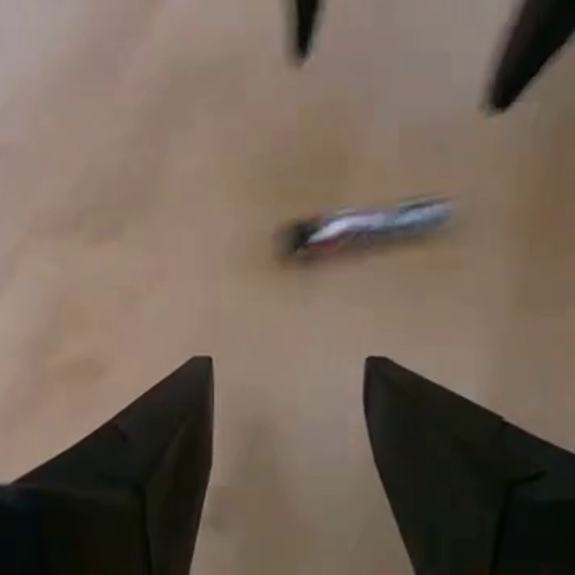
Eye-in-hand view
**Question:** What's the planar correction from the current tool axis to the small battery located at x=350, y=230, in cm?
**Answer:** The gripper should go 1.8 cm to the right and 2.2 cm up.

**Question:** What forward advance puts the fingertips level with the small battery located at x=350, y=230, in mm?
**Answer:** 45 mm in the pointing direction.

